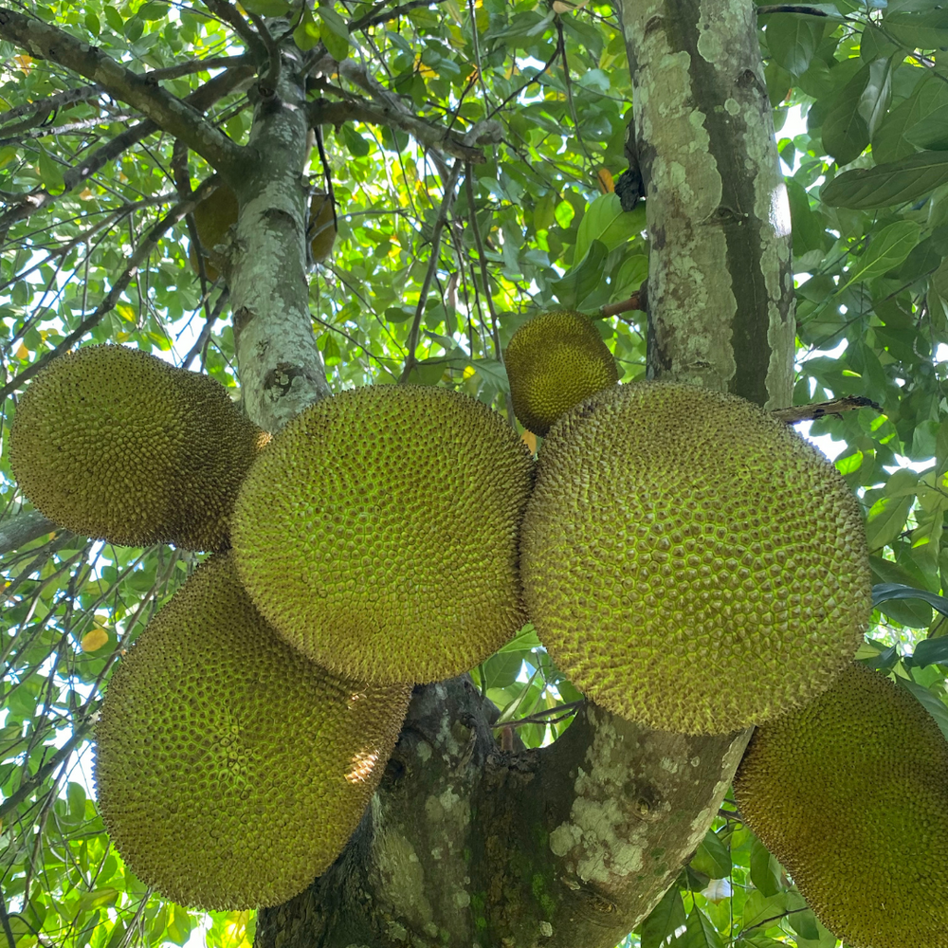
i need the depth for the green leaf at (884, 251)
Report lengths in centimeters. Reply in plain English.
The depth of the green leaf at (884, 251) is 156.8 centimeters.
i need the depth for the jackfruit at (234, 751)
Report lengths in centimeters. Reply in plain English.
The depth of the jackfruit at (234, 751) is 123.8 centimeters.
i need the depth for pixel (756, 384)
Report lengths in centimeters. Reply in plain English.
The depth of pixel (756, 384) is 122.6 centimeters.
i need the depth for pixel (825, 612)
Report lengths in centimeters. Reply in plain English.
The depth of pixel (825, 612) is 109.5 centimeters.
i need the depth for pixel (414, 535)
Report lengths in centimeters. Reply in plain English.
The depth of pixel (414, 535) is 119.1 centimeters.
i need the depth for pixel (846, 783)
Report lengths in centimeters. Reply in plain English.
The depth of pixel (846, 783) is 130.1 centimeters.
